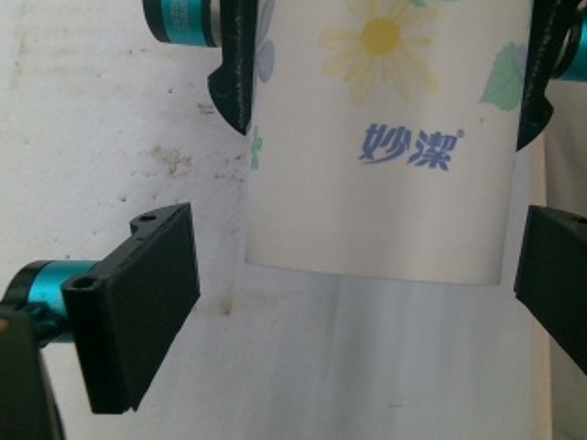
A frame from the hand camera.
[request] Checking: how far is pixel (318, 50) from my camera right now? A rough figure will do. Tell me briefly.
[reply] Estimated at 7 cm.
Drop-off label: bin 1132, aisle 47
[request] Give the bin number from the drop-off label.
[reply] Bin 1132
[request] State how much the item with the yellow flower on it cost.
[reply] Can't tell from the photo.
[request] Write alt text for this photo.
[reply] A white paper cup with a floral print and blue Chinese lettering sits between black gripper parts.
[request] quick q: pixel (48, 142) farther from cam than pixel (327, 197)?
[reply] Yes
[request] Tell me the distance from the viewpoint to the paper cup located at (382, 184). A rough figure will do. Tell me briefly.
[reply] Estimated at 7 cm.
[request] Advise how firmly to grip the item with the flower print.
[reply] Gently, to avoid crushing it.
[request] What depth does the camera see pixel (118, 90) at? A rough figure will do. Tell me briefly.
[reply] 21 cm from the camera.
